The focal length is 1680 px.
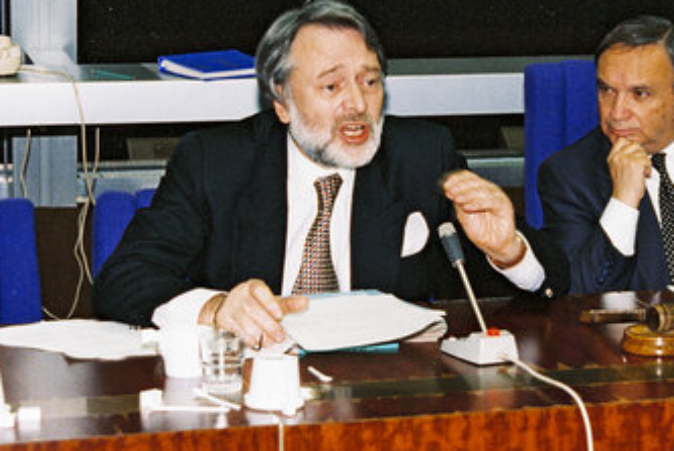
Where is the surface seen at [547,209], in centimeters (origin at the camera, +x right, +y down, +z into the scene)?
(40, -3, 316)

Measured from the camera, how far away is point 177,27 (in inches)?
186

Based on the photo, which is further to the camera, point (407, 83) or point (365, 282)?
point (407, 83)

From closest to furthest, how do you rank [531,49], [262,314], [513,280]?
[262,314], [513,280], [531,49]

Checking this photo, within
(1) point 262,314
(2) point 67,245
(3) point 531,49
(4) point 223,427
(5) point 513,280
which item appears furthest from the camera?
(3) point 531,49

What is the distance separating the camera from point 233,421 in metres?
1.96

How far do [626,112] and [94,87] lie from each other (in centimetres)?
120

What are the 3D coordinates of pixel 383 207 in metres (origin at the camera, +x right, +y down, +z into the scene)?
(0.08, -0.03, 2.88)

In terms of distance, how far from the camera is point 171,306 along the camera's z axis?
250 cm

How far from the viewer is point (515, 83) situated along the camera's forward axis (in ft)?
13.0

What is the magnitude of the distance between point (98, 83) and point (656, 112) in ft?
4.08

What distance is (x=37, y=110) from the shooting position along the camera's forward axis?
3.69 m

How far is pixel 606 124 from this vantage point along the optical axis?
322 centimetres

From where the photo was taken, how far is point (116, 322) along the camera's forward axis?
257cm

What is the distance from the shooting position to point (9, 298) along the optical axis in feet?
10.3

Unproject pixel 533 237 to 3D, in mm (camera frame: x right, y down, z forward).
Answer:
(328, 20, 2796)

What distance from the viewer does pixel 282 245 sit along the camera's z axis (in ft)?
9.37

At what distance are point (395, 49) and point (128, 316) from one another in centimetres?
230

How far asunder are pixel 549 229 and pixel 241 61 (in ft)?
3.44

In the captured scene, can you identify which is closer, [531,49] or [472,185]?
[472,185]

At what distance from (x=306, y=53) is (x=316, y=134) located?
137 mm

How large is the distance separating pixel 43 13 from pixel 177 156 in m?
1.40

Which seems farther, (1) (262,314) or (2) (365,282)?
(2) (365,282)
